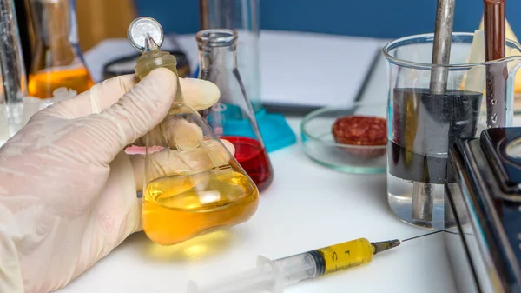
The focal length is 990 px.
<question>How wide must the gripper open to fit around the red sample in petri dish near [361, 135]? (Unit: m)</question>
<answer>0.045 metres</answer>
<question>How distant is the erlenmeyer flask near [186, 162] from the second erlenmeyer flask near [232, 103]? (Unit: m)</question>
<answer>0.096 metres</answer>
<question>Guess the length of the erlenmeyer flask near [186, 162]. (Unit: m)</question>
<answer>0.148 metres</answer>
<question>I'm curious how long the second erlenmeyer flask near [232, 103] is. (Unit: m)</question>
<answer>0.125 metres</answer>
